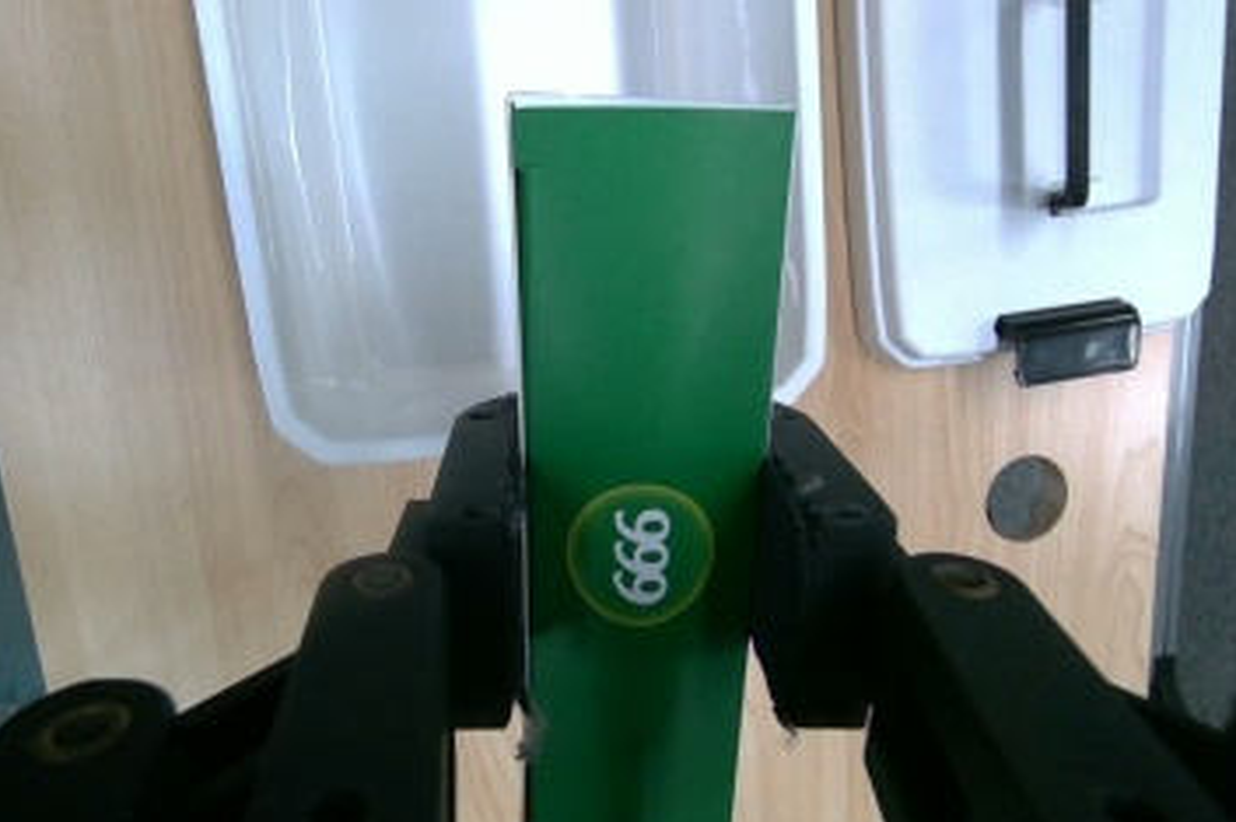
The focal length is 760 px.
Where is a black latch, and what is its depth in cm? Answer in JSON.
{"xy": [1076, 341], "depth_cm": 36.1}
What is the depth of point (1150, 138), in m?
0.36
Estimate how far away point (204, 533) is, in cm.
35.9
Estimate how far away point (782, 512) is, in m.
0.08
